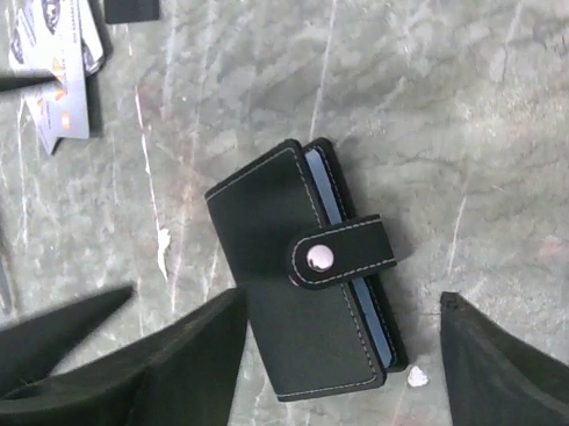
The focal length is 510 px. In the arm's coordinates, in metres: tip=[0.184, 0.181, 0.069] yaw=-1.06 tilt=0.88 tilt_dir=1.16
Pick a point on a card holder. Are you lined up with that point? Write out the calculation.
Card holder: at (308, 252)
Where the gripper would land if it went straight down: (437, 260)
Gap right in the image ≈ -0.031 m
Gap up in the image ≈ 0.007 m
Image right, in the arm's axes = (cos(yaw), sin(yaw)) = (cos(-1.06), sin(-1.06)) = (0.489, -0.872)
Image up, in the arm's axes = (-sin(yaw), cos(yaw)) = (0.872, 0.489)
Move = gap right × image right + gap up × image up = -0.031 × (0.489, -0.872) + 0.007 × (0.872, 0.489) = (-0.009, 0.030) m
Target = tip + move = (0.184, 0.181) + (-0.009, 0.030) = (0.175, 0.211) m
Distance to move = √((-0.009)² + 0.030²) = 0.031 m
Lined up (within 0.02 m)? 0.031 ≥ 0.02, so no
